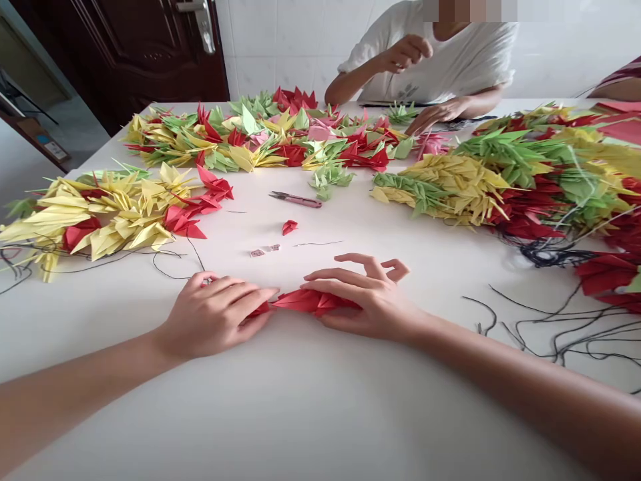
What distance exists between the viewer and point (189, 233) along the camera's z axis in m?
0.308

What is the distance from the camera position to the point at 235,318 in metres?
0.181

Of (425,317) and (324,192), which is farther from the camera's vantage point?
(324,192)

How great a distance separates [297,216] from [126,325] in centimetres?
31.1

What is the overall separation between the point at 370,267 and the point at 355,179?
310 mm

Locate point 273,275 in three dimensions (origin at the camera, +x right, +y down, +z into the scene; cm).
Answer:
(-6.4, 6.3, 27.9)

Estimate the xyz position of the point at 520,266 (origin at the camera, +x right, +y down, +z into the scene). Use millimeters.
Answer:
(281, 50, 388)

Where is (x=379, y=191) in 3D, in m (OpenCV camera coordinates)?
(0.101, -0.120, 0.426)

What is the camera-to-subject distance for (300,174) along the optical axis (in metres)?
0.464

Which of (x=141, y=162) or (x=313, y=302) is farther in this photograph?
(x=141, y=162)

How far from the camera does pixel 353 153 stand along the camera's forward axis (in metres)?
0.503

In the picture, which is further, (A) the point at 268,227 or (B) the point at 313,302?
(A) the point at 268,227

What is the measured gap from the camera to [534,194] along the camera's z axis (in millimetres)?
406

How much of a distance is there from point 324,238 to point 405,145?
1.322 ft

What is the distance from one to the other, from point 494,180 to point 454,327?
27.1 centimetres

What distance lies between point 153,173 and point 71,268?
1.000 feet

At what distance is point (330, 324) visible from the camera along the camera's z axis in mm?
239

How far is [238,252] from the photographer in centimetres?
30.3

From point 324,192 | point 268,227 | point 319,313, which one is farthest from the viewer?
point 324,192

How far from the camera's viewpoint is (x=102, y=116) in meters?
1.148

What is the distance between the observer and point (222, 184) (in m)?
0.374

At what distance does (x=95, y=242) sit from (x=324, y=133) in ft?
1.780

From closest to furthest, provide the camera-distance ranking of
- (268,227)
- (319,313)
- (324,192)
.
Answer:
(319,313) < (268,227) < (324,192)
